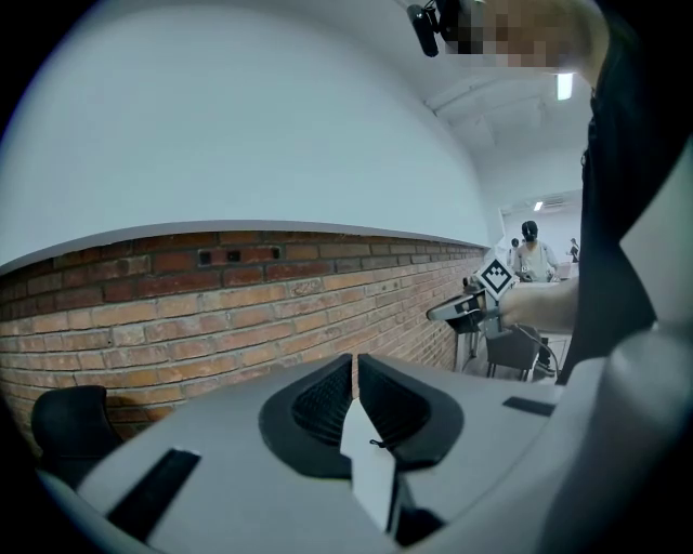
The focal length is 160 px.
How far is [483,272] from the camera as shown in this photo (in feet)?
0.881

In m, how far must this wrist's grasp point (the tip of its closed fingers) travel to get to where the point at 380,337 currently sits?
0.664

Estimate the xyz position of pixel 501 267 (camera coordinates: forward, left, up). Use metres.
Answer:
(0.255, -0.304, 0.017)

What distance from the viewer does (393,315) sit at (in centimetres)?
77.7

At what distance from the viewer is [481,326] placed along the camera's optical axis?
0.278m

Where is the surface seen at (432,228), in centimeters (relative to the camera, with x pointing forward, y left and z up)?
(76.9, -42.9, 24.3)

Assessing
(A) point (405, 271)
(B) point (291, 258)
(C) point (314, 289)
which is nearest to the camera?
(B) point (291, 258)

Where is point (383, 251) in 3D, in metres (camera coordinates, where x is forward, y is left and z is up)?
(0.748, -0.163, 0.115)

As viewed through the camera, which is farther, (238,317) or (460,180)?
(460,180)

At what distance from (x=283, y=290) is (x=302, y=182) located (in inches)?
12.29

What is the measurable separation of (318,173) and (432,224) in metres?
0.634

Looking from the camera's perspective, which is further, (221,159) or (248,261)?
(248,261)

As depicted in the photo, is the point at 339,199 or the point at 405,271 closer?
the point at 339,199

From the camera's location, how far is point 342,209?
44.0cm

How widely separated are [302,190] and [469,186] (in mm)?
2037

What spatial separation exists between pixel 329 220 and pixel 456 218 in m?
1.078

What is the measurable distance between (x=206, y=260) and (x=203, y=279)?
0.052 meters

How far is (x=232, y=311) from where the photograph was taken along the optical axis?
389 mm

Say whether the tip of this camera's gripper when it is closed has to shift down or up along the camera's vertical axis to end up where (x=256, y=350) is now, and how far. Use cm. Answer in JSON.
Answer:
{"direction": "down", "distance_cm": 16.3}

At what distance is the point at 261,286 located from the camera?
1.446 ft

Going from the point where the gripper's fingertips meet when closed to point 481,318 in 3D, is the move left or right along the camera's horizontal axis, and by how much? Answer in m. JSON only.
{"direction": "right", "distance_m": 0.268}

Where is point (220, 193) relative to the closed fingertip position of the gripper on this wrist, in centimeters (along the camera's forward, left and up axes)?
(15.2, 27.0, 22.3)

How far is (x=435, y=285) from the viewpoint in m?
1.066

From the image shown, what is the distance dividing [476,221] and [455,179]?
0.687m

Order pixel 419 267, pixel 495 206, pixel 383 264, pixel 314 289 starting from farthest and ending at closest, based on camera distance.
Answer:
pixel 495 206
pixel 419 267
pixel 383 264
pixel 314 289

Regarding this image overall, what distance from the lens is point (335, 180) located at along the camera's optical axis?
0.427 m

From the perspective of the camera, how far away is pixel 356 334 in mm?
637
